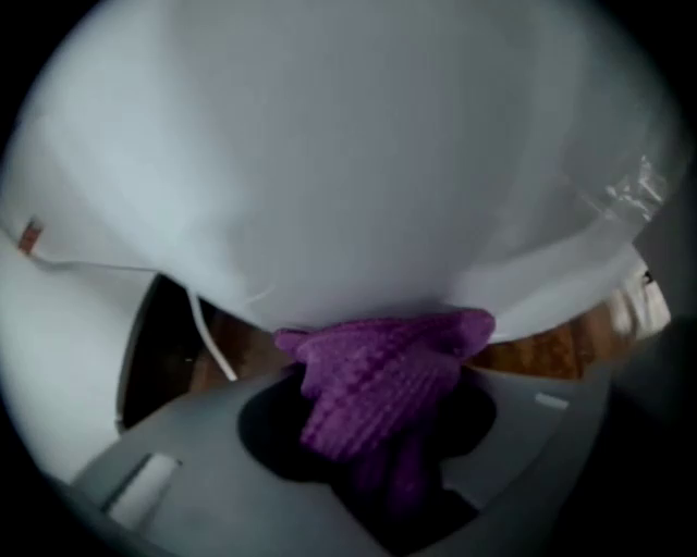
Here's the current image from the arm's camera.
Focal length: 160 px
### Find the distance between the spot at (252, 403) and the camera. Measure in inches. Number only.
2

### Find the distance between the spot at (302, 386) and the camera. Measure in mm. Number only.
71

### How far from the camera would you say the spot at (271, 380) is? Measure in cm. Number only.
7

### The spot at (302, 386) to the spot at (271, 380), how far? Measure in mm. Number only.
15

